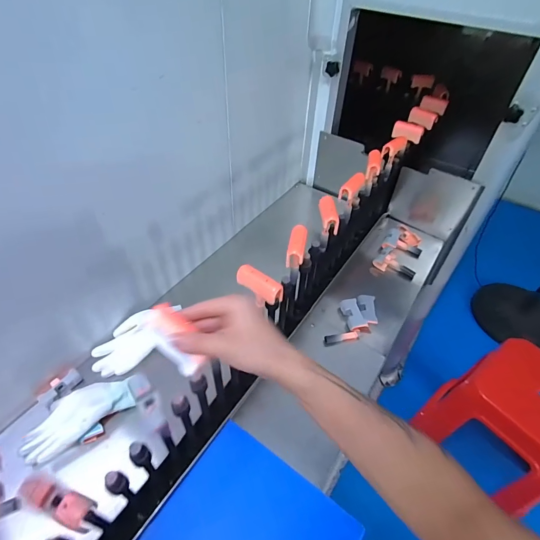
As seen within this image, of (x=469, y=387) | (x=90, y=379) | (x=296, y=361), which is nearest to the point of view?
(x=296, y=361)

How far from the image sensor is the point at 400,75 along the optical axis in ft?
4.093

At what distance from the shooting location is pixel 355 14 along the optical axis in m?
0.792

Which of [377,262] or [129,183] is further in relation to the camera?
[377,262]

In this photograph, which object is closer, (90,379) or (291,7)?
(90,379)

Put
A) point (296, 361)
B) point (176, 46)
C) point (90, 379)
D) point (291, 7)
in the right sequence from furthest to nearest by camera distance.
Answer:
point (291, 7) > point (90, 379) > point (176, 46) > point (296, 361)

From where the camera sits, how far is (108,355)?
0.715 meters

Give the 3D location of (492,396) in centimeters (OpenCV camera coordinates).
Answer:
(63.8, 36.0, 101.5)

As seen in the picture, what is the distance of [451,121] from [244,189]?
99.3cm

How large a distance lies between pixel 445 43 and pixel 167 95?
98.9cm

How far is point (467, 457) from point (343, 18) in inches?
50.82

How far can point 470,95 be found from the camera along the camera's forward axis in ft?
4.009

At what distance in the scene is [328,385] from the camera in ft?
1.155

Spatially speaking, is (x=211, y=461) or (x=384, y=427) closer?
(x=384, y=427)

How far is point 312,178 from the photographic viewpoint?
1157 millimetres

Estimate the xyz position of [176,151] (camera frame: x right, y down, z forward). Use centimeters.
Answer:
(-18.8, -24.0, 68.0)

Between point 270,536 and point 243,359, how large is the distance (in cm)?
40.5

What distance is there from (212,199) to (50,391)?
51.5 cm

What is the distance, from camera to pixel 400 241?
98.1 centimetres

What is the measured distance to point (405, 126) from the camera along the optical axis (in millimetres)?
921

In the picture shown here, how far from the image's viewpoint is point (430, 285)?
1.131m

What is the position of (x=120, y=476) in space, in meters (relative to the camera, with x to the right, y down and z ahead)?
(-0.185, 0.252, 0.436)

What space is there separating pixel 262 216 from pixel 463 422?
87.7 centimetres
